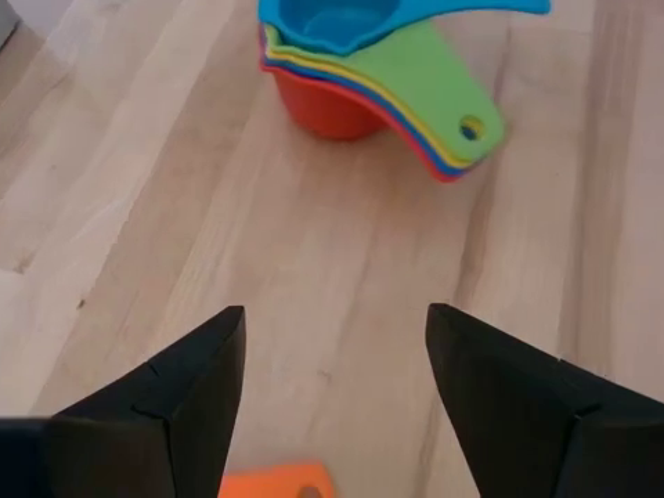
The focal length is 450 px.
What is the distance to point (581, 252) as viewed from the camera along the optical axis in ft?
0.73

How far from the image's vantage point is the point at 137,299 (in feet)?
0.76

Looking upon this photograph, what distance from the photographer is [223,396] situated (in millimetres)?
83

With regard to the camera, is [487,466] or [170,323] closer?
[487,466]

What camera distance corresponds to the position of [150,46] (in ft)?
1.03

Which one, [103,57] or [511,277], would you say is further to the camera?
[103,57]

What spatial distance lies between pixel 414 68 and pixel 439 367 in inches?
5.81

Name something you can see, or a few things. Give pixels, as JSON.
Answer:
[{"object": "orange cup", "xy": [278, 483]}]

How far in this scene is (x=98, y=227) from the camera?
254 mm

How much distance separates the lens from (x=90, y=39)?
324mm

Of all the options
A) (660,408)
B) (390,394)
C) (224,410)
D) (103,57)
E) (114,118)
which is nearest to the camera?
(660,408)

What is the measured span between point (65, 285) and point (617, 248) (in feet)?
0.94

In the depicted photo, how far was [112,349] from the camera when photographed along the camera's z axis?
222 mm

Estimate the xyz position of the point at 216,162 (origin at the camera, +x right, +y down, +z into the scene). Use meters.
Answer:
(-0.070, -0.052, 0.265)

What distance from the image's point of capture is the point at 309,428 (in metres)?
0.20

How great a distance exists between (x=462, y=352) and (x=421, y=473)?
12.5 centimetres

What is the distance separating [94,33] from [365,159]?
23.8 cm

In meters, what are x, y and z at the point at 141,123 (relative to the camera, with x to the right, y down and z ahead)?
(-0.124, -0.082, 0.284)
